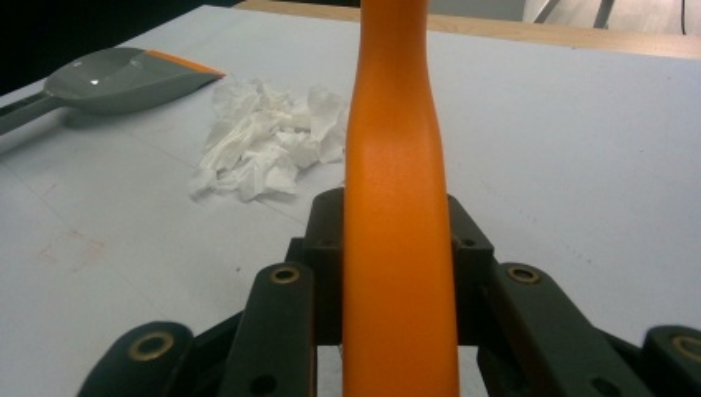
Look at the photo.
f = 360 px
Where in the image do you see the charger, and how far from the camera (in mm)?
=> Not in this picture
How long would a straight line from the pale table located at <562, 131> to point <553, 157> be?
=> 33 mm
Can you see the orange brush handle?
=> Yes
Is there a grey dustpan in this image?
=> Yes
